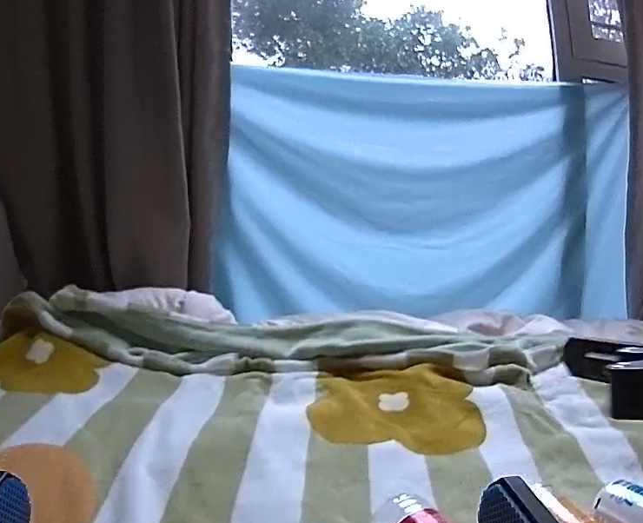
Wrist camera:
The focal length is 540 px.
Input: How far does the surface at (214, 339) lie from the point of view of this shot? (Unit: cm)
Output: approximately 85.1 centimetres
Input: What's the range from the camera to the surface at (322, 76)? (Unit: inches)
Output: approximately 49.5 inches
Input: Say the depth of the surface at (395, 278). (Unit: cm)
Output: approximately 131.5 centimetres
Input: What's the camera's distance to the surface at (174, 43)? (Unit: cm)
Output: approximately 102.9 centimetres
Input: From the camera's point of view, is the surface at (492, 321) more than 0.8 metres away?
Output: yes
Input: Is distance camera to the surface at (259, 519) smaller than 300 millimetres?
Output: no
